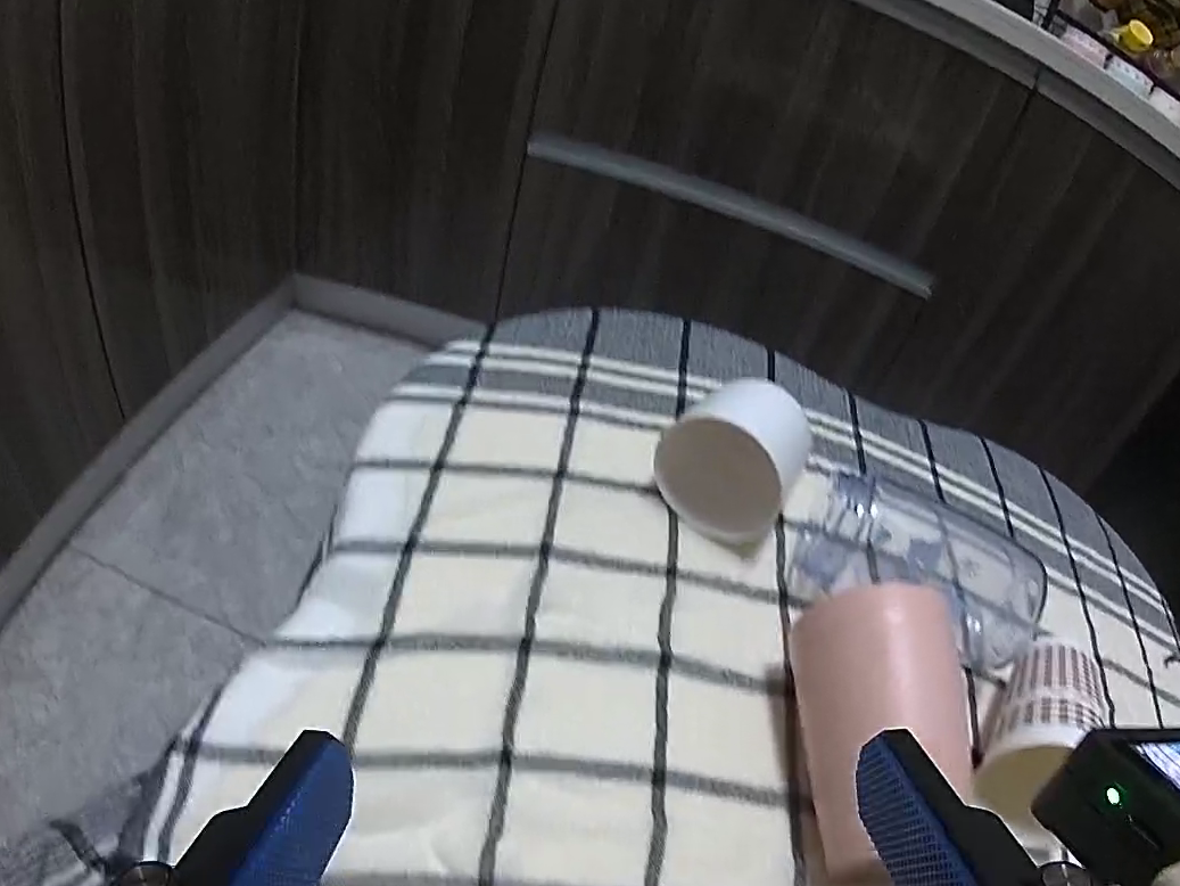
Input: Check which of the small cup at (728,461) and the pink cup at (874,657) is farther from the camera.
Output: small cup
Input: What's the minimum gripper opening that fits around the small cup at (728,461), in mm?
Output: 62
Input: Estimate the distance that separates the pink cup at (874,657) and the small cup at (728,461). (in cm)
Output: 12.1
